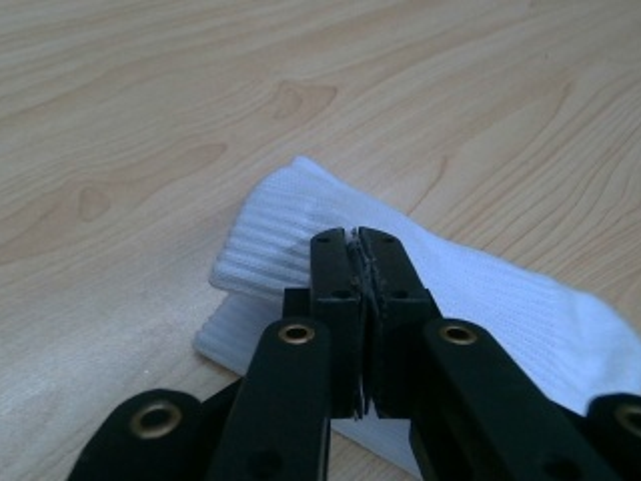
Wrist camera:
Which would the camera see as farther away: point (323, 121) or point (397, 359)?
A) point (323, 121)
B) point (397, 359)

A) point (323, 121)

Can you tell me whether point (327, 151) or point (631, 145) is closer to the camera?
A) point (631, 145)
B) point (327, 151)

B) point (327, 151)

Estimate depth: point (91, 117).
A) 0.380 m
B) 0.798 m
C) 0.181 m

C) 0.181 m

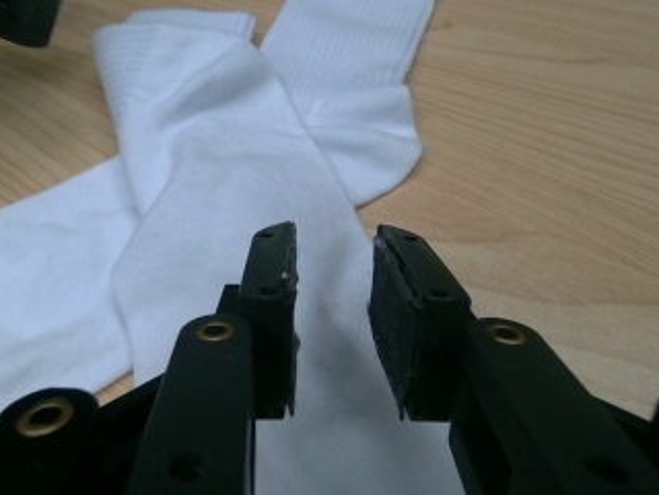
Which would the camera see as farther away: point (322, 376) or point (122, 104)?
A) point (122, 104)
B) point (322, 376)

A) point (122, 104)

Can you tell me whether point (344, 196) or point (291, 312) is closer to the camera?
A) point (344, 196)
B) point (291, 312)

B) point (291, 312)

Estimate depth: point (353, 184).
A) 0.159 m
B) 0.314 m

A) 0.159 m

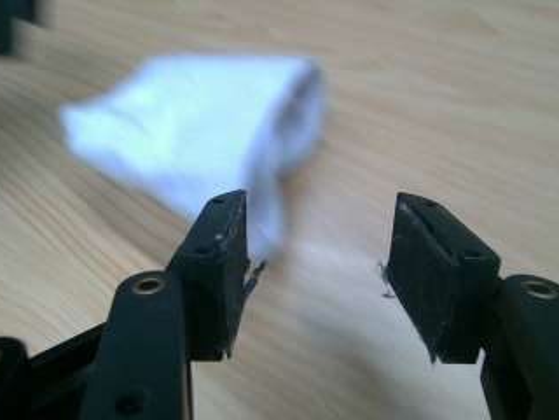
Which would the camera see as farther away: point (306, 41) or point (434, 389)?
A) point (434, 389)
B) point (306, 41)

B) point (306, 41)

Can you tell me whether point (84, 301) or point (294, 21) is closer to the camera?
A) point (294, 21)
B) point (84, 301)

B) point (84, 301)

Estimate depth: point (200, 394).
A) 0.038 m
B) 0.127 m
C) 0.085 m
D) 0.057 m

B) 0.127 m

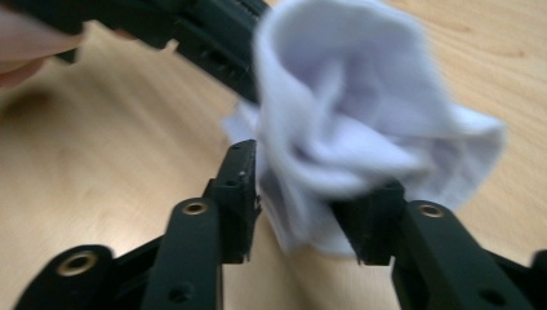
Which would the camera see as farther away: point (90, 78) or point (156, 176)?
A) point (90, 78)
B) point (156, 176)

A) point (90, 78)

Can you tell me whether point (252, 70) or point (519, 134) is closer to the camera?
A) point (252, 70)
B) point (519, 134)

A) point (252, 70)

Estimate depth: point (90, 240).
A) 0.060 m
B) 0.119 m
C) 0.016 m
D) 0.031 m

B) 0.119 m

